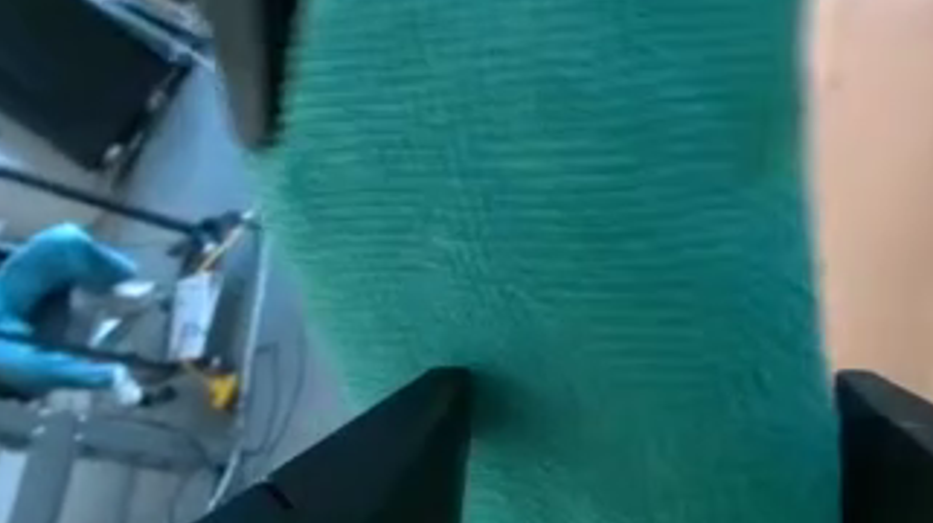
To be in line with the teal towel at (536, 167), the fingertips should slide 1.4 centimetres to the left.
